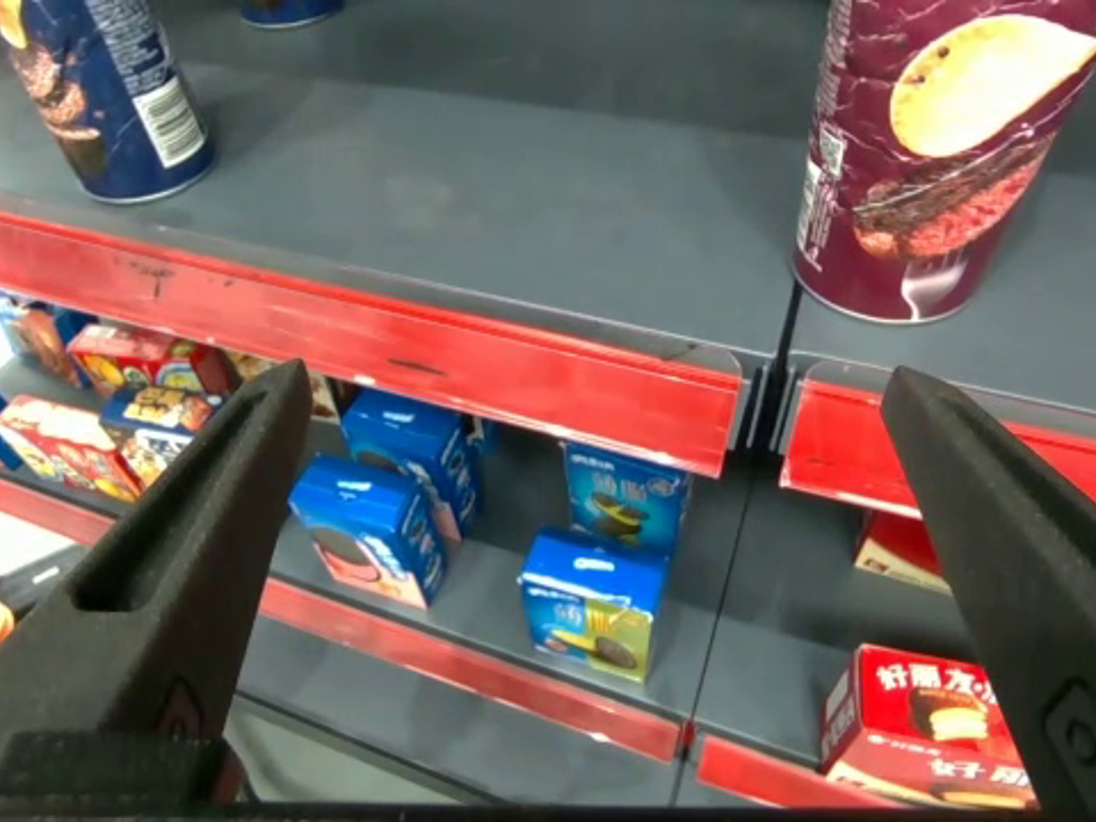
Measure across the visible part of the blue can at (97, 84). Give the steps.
Real size ~ 6.2 cm
Opposite edges: (43, 115), (168, 46)
Size in the image = sqrt((168 - 43)**2 + (115 - 46)**2) = 143 px
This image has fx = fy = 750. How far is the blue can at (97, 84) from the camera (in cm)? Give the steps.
Depth = focal length * real size / size in the image = 750 * 6.2 / 143 = 32.5 cm
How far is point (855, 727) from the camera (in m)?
0.473
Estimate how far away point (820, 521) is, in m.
0.672
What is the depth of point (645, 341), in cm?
27.3
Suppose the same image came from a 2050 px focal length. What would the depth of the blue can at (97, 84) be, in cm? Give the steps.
Depth = focal length * real size / size in the image = 2050 * 6.2 / 143 = 88.9 cm
